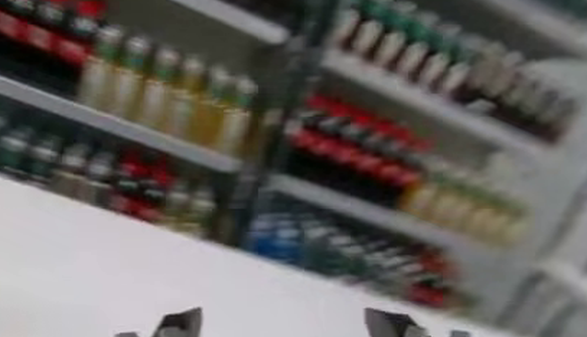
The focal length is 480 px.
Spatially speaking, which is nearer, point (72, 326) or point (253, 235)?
point (72, 326)

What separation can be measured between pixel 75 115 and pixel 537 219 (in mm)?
1446

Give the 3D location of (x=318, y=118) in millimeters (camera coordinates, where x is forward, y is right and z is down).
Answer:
(1356, 66, -136)

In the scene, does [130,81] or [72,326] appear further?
[130,81]

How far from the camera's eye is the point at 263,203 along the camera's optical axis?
127.3 centimetres

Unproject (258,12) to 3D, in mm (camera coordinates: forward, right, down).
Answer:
(1262, -93, -402)

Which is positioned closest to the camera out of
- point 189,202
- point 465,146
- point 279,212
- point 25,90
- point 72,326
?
point 72,326

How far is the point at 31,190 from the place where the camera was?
19.44 inches

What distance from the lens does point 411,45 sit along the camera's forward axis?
1.39 meters

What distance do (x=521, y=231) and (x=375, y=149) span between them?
60.2cm

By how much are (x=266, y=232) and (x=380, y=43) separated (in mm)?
621

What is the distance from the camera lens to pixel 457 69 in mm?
1437

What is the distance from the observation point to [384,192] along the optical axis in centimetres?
148.0

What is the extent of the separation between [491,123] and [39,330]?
1408mm

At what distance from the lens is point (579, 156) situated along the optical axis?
61.83 inches

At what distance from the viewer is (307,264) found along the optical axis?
56.48 inches

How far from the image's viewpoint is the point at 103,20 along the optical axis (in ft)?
3.88

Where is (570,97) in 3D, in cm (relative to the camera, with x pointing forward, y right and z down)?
(156.5, 86.1, -21.8)

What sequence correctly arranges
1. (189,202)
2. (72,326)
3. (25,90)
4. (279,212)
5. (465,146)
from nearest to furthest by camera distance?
(72,326), (25,90), (189,202), (279,212), (465,146)

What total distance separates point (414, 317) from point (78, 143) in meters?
1.08

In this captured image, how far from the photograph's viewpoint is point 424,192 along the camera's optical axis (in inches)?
58.50

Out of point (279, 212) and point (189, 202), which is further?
point (279, 212)

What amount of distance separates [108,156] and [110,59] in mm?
285
